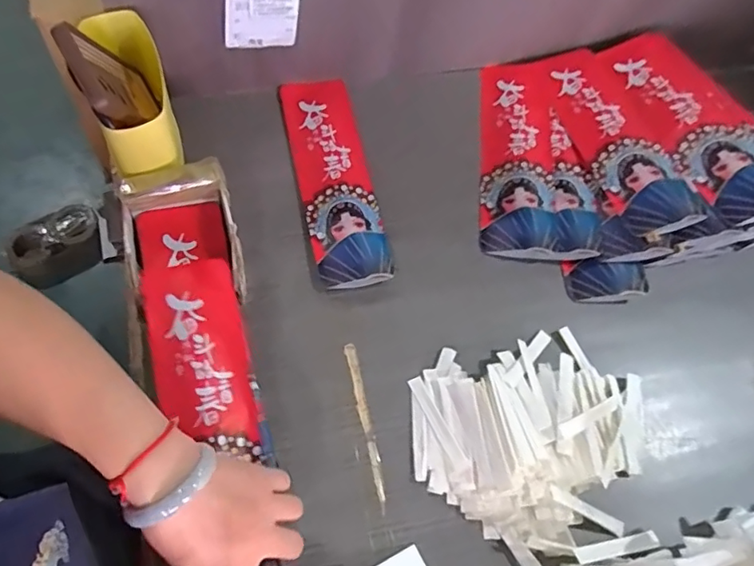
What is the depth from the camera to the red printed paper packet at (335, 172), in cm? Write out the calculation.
Edges: (309, 82), (360, 288)
Physical span parallel to the image plane ≈ 23.7 cm
Span in the image = √((360 - 309)² + (288 - 82)²) = 212 px
Focal length ≈ 540 px
Distance = focal length × physical span / span in the image = 540 × 23.7 / 212 = 60.4 cm
